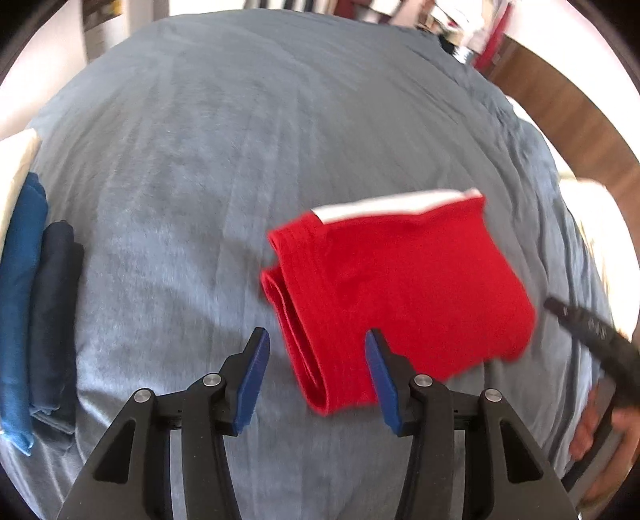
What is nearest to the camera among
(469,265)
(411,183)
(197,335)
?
(197,335)

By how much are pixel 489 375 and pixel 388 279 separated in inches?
6.08

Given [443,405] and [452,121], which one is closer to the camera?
[443,405]

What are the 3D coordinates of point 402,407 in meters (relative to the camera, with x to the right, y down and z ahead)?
(0.027, 0.043, 0.067)

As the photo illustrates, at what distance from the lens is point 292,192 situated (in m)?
0.22

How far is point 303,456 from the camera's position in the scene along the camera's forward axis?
141 mm

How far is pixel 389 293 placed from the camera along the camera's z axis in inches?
7.57

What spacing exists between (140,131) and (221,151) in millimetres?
137

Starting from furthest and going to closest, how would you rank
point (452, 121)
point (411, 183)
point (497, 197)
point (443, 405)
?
point (452, 121), point (497, 197), point (411, 183), point (443, 405)

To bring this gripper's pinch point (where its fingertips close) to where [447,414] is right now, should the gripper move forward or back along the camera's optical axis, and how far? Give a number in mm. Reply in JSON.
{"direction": "back", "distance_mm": 73}

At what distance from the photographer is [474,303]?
20.8 cm

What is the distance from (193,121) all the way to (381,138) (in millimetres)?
246

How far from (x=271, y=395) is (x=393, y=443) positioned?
10.6 centimetres

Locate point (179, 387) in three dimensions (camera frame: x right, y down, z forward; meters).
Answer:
(-0.097, 0.081, 0.140)

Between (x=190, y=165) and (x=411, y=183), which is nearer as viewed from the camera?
(x=190, y=165)

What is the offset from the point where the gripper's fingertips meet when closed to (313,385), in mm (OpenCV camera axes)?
(-2, 40, 20)

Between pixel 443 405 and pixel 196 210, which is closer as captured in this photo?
pixel 443 405

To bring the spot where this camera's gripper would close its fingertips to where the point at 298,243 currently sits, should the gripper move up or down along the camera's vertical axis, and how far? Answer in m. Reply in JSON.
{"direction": "up", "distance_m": 0.053}

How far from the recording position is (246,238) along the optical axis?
0.20m

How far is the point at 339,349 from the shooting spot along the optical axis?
0.15 metres

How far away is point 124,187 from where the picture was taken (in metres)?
0.18

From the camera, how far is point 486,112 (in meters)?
0.50

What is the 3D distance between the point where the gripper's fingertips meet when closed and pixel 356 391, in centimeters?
5.6

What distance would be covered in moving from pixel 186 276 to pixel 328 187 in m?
0.15

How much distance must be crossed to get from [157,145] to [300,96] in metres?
0.21

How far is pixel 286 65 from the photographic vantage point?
335mm

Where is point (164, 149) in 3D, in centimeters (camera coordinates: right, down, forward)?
(-16.9, -13.5, 20.9)
